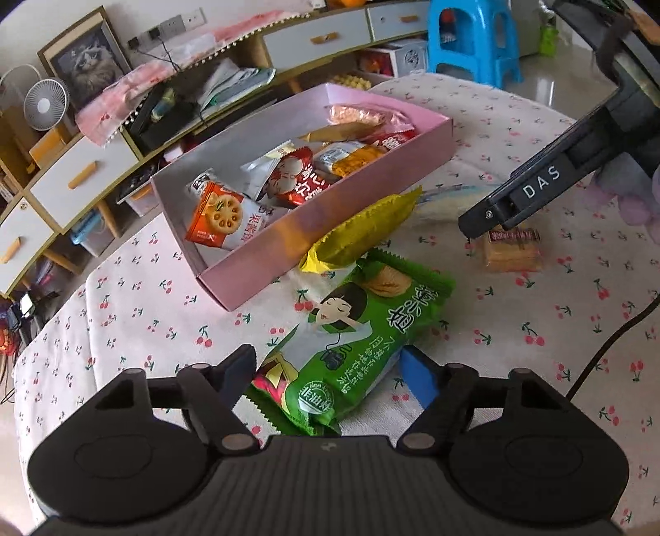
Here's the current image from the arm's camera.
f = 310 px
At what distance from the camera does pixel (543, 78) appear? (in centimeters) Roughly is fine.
Roughly 105 centimeters.

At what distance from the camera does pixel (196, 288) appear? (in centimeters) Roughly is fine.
Roughly 23 centimeters.

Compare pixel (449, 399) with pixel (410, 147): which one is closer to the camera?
Pixel (449, 399).

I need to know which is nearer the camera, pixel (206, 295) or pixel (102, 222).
Pixel (206, 295).

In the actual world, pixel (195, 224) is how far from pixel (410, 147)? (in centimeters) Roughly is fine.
Roughly 18 centimeters.

